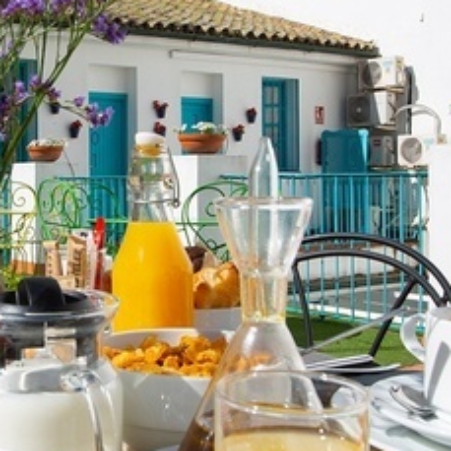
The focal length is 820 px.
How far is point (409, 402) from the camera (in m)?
1.031
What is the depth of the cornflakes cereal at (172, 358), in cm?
104.2
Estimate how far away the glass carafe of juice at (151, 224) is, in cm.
128.0
